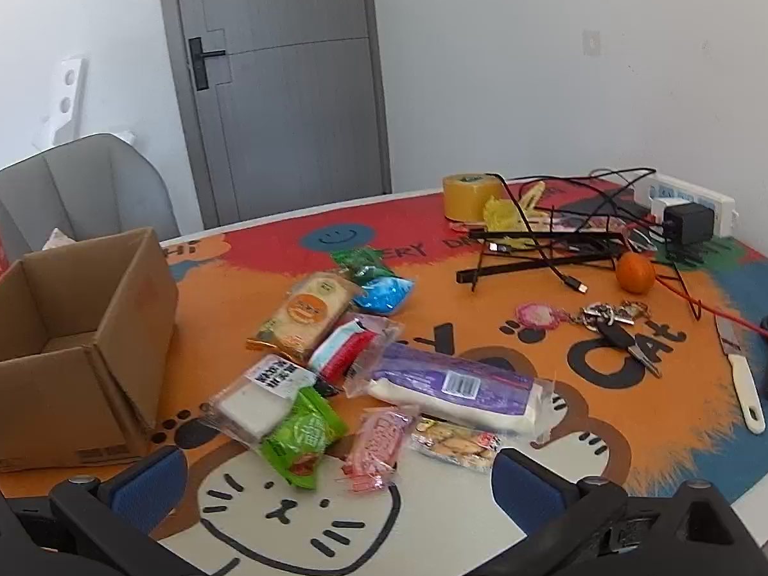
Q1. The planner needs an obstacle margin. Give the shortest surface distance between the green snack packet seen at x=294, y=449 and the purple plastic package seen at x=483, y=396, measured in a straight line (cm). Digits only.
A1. 2.2

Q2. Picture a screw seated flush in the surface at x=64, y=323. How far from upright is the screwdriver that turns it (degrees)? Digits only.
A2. 87

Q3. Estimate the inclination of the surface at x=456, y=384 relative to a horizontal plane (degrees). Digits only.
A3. 23

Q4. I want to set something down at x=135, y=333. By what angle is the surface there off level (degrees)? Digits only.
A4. 85

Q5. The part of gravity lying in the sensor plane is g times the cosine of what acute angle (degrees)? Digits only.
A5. 29

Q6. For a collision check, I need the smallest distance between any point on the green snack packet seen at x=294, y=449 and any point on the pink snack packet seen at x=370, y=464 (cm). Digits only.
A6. 1.1

